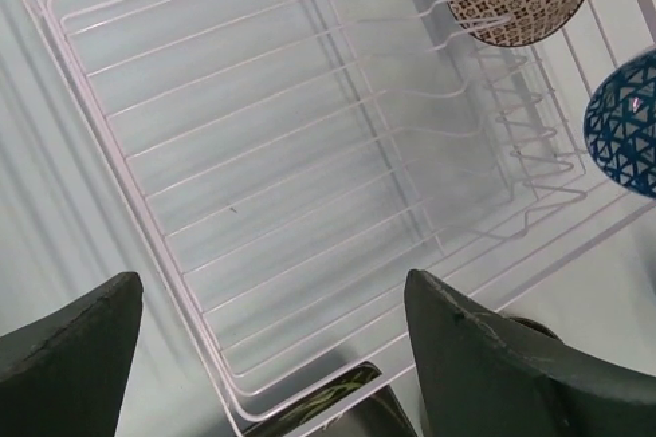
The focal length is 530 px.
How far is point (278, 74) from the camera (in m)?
0.415
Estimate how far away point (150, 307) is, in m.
0.377
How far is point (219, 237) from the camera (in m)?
0.394
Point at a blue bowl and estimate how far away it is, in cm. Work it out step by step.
Position in the image: (644, 113)
Edges: (643, 54), (643, 195)
Size in pixels = 195 - 54 = 141 px
Physical size ≈ 9.3 cm
Depth = focal length * physical size / size in pixels = 530 * 9.3 / 141 = 35.0 cm
